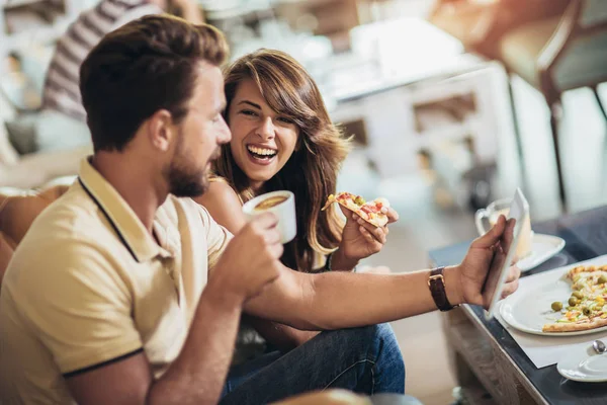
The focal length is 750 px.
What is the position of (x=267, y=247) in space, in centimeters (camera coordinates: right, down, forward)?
(-6, 8, 127)

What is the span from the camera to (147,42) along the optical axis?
1.29m

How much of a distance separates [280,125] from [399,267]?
1620 mm

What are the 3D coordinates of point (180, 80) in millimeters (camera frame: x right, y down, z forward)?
(-217, -216, 1319)

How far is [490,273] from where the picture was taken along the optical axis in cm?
158

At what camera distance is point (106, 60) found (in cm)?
128

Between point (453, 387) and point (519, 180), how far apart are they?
2.24m

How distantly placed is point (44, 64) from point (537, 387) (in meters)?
3.79

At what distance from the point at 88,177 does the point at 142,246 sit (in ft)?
0.51

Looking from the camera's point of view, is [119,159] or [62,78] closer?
[119,159]

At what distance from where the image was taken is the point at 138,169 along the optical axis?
1.35 metres

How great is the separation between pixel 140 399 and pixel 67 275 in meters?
0.23

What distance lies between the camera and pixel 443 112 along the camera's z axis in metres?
4.54

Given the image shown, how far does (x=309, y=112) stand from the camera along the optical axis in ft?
6.79

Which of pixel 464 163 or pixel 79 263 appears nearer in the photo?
pixel 79 263

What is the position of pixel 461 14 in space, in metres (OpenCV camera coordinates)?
(1.12, -1.33, 5.27)

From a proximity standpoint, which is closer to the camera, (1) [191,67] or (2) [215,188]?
(1) [191,67]

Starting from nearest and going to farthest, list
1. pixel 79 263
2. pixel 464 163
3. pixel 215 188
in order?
1. pixel 79 263
2. pixel 215 188
3. pixel 464 163

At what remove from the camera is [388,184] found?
4801 mm

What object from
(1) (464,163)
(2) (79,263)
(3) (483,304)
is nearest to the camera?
(2) (79,263)

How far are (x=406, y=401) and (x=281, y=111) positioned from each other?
947 mm

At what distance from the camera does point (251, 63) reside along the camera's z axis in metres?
2.05

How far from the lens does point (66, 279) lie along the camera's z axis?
119cm
